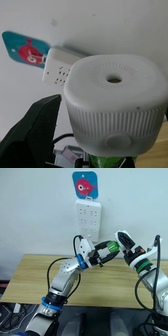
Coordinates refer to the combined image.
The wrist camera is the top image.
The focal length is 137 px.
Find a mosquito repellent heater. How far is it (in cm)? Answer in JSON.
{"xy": [116, 101], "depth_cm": 6.3}
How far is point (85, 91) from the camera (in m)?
0.07
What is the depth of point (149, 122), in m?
0.07
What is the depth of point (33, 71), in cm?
28.2
